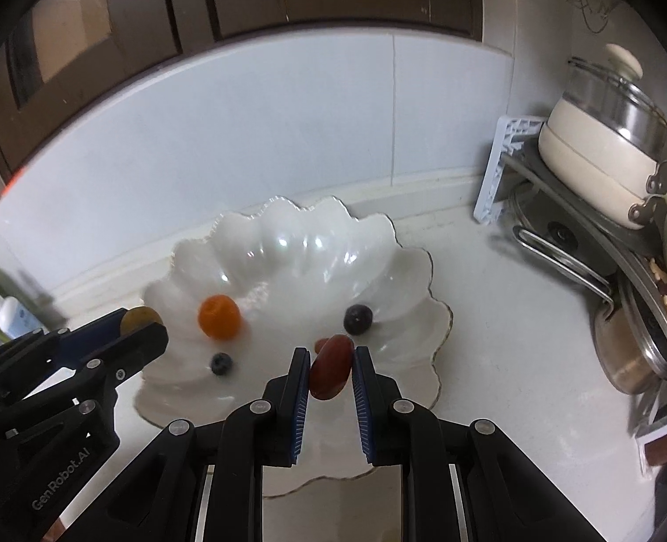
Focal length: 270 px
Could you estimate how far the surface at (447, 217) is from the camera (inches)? Roughly 14.6 in from the viewpoint.
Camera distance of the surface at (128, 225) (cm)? About 26.6 cm from the camera.
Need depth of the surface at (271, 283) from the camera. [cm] Its depth is about 30.3 cm.
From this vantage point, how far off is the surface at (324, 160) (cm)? Maybe 29.4 cm.
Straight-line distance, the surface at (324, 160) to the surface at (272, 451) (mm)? About 292 mm, straight-line.
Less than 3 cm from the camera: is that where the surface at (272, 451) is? no
